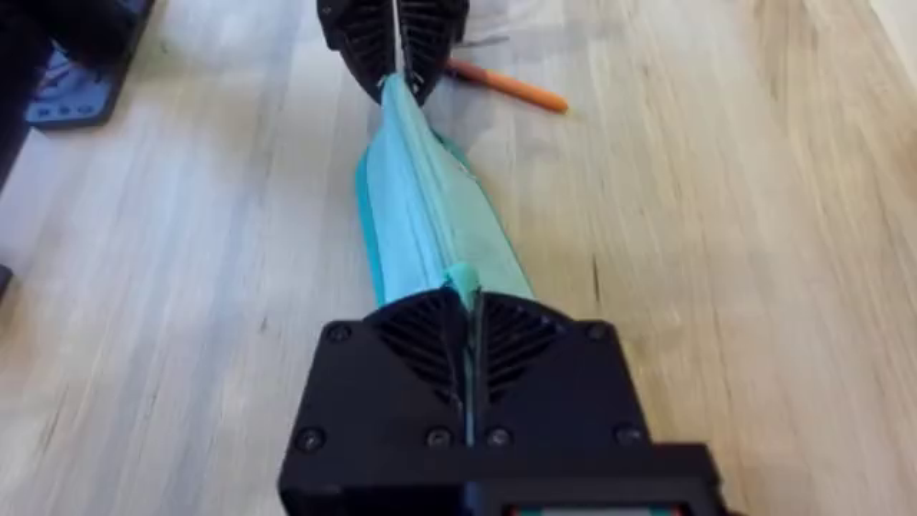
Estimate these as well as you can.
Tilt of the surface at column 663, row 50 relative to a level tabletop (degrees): 0
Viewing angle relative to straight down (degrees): 27
